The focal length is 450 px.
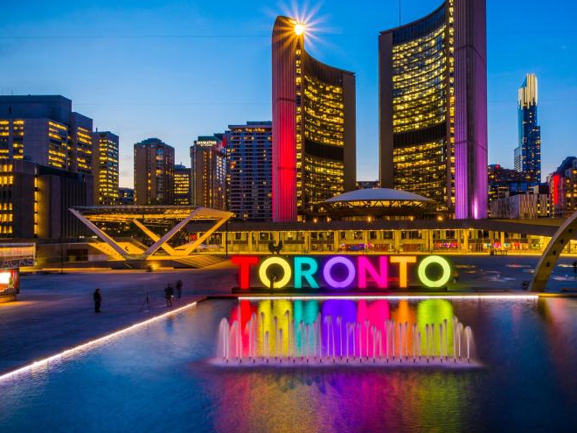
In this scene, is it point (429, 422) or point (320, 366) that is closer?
point (429, 422)

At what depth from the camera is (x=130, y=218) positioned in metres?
62.3

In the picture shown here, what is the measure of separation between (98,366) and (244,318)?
7.74 m

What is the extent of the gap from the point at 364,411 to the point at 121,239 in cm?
6523

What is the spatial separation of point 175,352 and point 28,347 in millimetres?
5108

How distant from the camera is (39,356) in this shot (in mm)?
14399

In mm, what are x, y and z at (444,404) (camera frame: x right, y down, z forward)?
(3444, 4148, 9756)

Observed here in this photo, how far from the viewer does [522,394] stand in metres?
10.3

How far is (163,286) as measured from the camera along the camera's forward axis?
34.1 m

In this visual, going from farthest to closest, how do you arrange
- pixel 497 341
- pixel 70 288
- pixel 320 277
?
1. pixel 70 288
2. pixel 320 277
3. pixel 497 341

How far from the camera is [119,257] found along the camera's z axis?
53.8 m

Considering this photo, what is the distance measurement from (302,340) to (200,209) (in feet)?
132

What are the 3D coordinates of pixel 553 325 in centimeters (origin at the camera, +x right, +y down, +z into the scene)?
(1085, 449, 1795)

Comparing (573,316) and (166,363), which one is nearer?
(166,363)

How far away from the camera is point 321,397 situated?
10452 mm

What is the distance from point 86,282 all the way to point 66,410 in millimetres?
29407

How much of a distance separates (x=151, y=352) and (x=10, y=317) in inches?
437

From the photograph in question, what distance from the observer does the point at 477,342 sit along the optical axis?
1543cm

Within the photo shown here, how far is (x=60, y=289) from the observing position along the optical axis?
3241 cm

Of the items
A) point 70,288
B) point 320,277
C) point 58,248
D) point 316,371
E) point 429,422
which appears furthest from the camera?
point 58,248

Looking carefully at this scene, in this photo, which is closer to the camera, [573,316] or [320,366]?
[320,366]

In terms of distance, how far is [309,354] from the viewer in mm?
14310

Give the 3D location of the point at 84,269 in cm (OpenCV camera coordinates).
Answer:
(-2199, 583, 4951)
